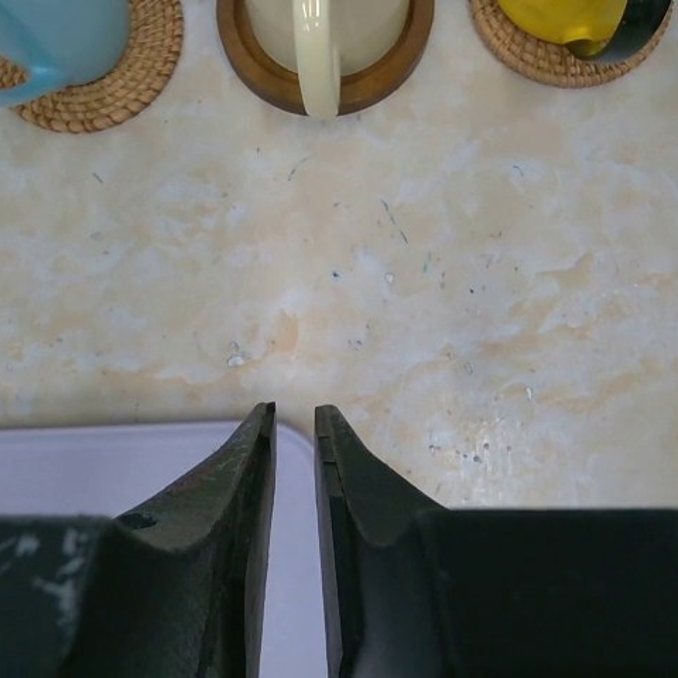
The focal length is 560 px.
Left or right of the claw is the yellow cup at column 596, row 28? That's right.
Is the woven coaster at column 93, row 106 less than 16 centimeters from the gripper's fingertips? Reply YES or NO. NO
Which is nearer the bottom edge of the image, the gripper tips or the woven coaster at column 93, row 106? The gripper tips are nearer the bottom of the image than the woven coaster at column 93, row 106.
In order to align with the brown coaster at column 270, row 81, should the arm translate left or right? Going by the photo, left.
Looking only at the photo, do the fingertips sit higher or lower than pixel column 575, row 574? The fingertips are higher in the photo.
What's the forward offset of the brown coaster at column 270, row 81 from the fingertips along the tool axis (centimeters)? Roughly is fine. Approx. 19 centimeters.
